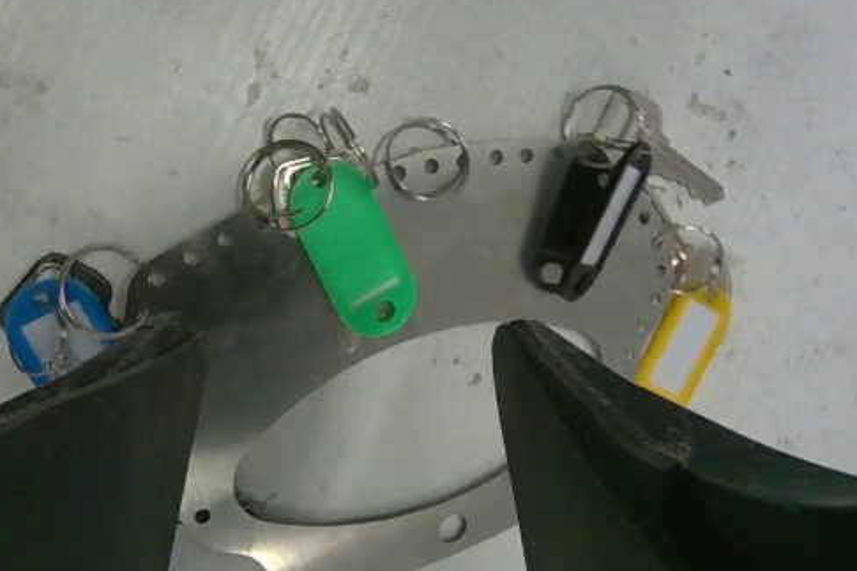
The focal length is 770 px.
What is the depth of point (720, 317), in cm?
24.8
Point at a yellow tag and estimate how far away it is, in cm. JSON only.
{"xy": [695, 320], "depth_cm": 24.6}
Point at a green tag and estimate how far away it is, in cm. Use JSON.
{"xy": [363, 271], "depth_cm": 19.5}
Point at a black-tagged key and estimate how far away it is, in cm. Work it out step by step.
Position in the image: (601, 184)
Edge pixels: (555, 293), (611, 163)
Apparent size = √((611 − 555)² + (293 − 163)²) = 142 px
Actual size ≈ 4.0 cm
Distance = focal length × actual size / apparent size = 770 × 4.0 / 142 = 21.7 cm
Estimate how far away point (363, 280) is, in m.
0.196
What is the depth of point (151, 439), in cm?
11.2
